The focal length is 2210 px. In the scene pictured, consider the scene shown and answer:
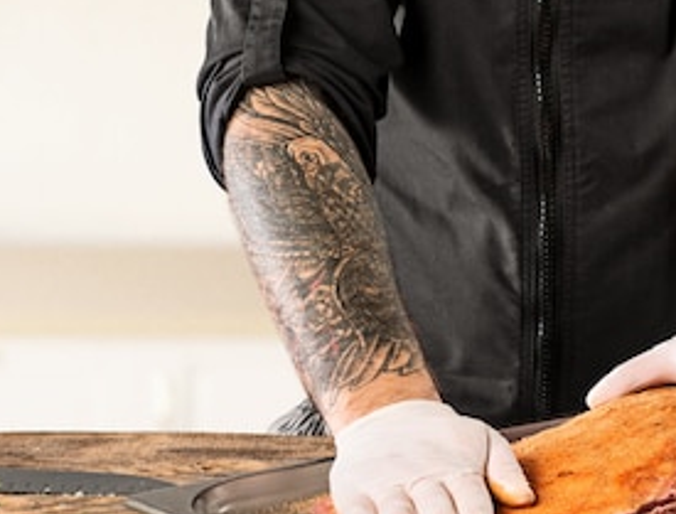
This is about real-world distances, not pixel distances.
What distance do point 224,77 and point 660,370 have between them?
53 cm

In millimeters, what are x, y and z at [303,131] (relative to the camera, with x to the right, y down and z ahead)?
(-32, -115, 2030)

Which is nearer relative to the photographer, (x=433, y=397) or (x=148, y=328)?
(x=433, y=397)

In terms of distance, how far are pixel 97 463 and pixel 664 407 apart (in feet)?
1.76

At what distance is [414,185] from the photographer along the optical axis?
7.73 ft

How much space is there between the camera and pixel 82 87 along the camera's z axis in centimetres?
442

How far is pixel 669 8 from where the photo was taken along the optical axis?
2.26m

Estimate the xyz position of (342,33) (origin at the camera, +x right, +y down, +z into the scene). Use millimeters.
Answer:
(5, -215, 2120)

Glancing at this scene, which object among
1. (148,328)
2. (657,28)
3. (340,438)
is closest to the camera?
(340,438)

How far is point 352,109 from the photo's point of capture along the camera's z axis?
2.12m

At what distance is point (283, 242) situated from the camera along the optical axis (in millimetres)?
1970

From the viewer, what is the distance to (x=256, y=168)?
2018 millimetres

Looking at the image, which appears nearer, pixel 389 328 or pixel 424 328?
pixel 389 328

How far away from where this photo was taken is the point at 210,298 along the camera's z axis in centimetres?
394

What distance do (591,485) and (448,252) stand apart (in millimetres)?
764

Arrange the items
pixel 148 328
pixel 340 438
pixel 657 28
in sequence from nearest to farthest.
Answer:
pixel 340 438 < pixel 657 28 < pixel 148 328

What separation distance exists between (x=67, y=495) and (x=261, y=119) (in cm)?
42

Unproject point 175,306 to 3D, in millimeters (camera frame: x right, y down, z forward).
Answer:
(-285, 86, 3885)

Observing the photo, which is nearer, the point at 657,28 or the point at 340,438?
the point at 340,438

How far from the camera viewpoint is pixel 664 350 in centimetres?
184

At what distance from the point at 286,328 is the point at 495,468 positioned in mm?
363

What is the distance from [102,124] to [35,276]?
409 mm

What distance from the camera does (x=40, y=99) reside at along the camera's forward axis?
4.43 metres
